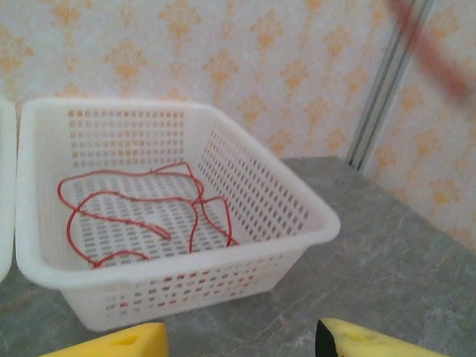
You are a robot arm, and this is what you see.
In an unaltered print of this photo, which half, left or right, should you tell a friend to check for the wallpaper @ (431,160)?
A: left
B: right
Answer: B
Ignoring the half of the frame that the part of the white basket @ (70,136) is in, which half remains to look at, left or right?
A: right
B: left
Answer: A
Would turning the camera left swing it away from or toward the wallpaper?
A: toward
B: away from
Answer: B
